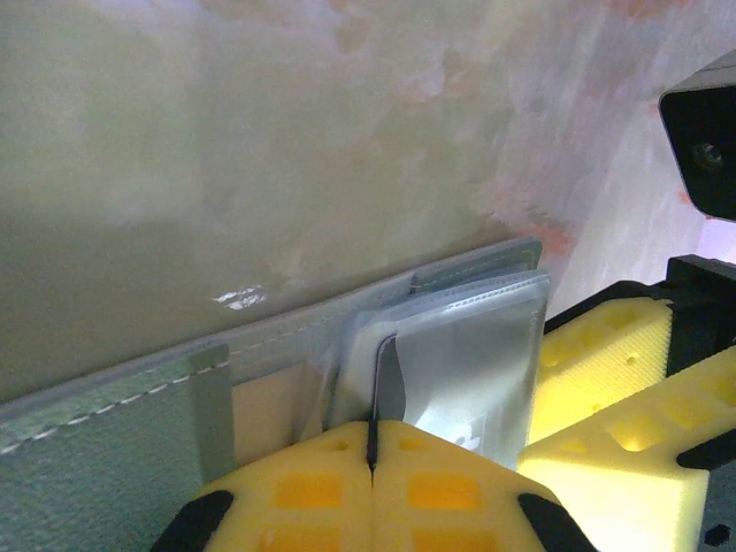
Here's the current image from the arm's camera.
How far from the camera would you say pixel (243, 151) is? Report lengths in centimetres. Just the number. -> 6.1
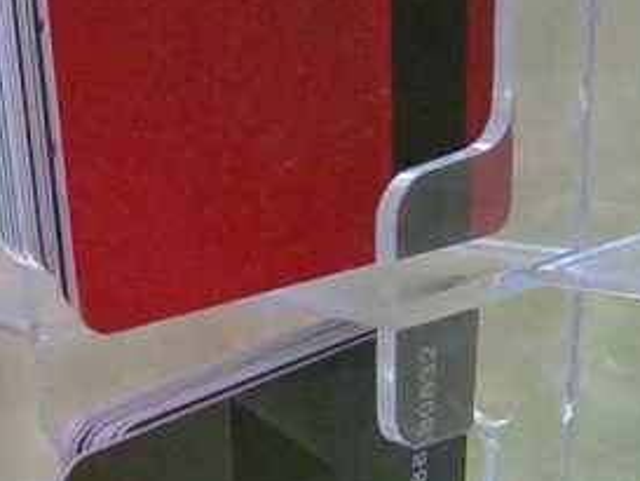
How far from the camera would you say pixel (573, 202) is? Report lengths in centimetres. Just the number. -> 15.3
